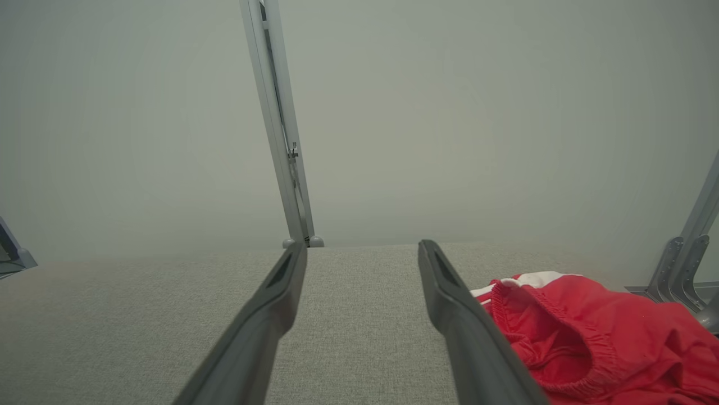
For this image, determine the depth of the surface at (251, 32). 0.580 meters
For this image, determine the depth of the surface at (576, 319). 0.215 meters
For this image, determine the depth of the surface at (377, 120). 0.641 meters
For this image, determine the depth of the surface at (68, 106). 0.667 meters
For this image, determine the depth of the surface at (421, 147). 0.659 meters
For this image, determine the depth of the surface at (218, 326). 0.309 meters
